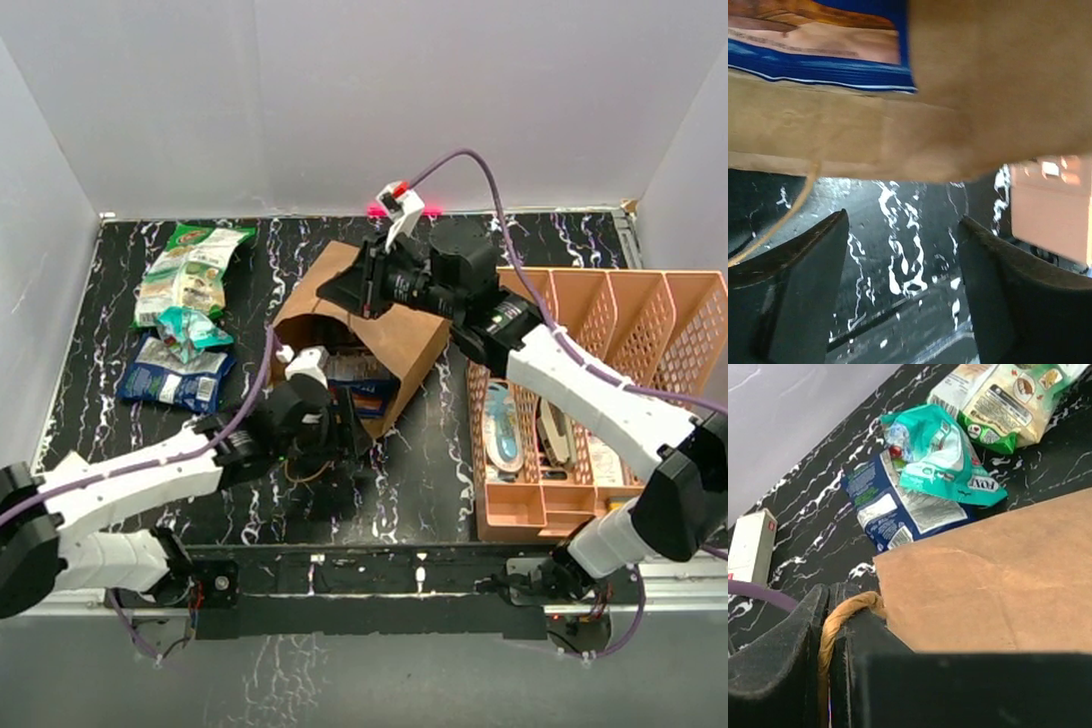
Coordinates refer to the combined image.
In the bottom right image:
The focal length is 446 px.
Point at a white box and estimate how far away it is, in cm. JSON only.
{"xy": [751, 546], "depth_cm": 63.0}
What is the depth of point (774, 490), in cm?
72.0
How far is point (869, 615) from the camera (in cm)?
11.0
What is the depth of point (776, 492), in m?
0.715
